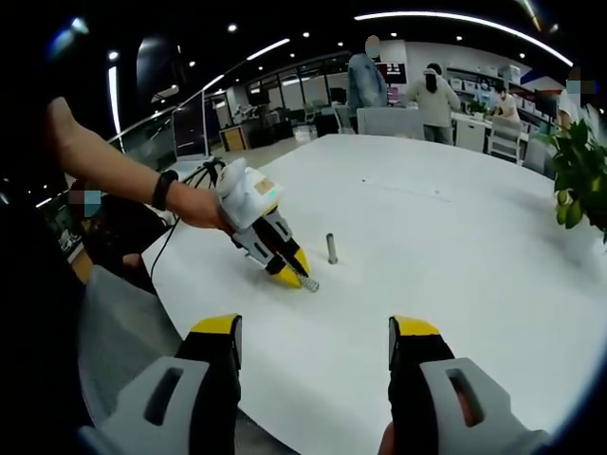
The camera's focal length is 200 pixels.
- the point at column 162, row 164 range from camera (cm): 440
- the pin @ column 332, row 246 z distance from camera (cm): 32
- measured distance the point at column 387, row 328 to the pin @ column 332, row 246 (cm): 15
